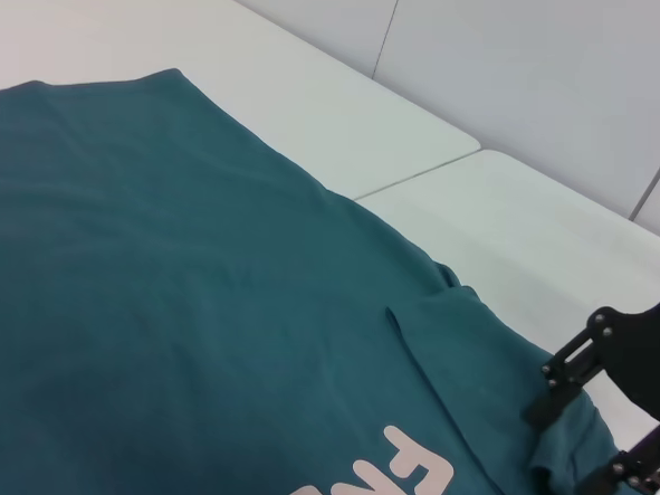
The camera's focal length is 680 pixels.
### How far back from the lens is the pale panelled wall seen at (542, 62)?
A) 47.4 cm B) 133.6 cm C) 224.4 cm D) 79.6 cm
D

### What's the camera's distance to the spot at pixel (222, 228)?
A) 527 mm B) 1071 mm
A

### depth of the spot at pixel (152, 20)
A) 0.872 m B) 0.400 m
A

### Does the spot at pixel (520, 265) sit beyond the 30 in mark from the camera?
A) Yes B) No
B

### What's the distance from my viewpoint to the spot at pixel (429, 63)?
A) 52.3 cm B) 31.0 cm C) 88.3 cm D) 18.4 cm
C

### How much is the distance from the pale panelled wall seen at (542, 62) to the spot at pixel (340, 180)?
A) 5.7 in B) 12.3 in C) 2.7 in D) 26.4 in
B

